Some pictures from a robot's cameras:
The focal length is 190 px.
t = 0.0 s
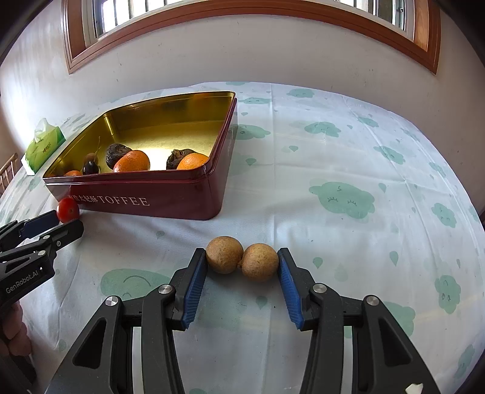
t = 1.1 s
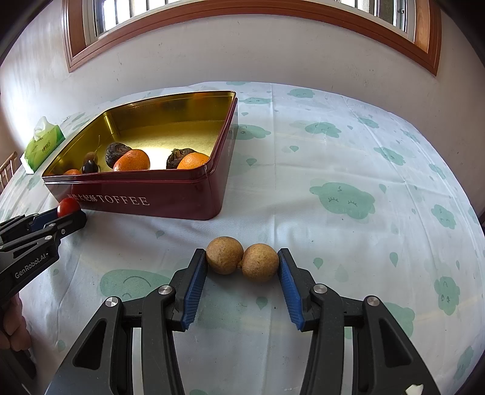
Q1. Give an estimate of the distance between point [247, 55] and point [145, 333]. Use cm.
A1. 63.3cm.

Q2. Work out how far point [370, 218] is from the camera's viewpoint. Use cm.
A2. 14.5cm.

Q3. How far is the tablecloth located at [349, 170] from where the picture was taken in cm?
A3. 18.8cm.

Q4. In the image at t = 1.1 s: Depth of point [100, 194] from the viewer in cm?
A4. 13.4cm.

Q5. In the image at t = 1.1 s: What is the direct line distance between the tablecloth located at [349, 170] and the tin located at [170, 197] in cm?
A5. 18.9cm.

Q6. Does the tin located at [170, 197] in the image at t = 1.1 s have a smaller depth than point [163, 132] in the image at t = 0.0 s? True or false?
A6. True.

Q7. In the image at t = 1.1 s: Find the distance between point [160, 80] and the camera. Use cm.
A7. 51.2cm.

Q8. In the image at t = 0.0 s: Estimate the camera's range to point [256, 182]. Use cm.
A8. 17.5cm.

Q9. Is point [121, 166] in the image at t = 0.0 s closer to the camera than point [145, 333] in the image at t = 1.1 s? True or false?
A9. False.

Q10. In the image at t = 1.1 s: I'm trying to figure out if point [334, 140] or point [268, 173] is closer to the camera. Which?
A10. Point [268, 173].

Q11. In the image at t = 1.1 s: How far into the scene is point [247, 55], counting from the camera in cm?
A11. 43.1cm.

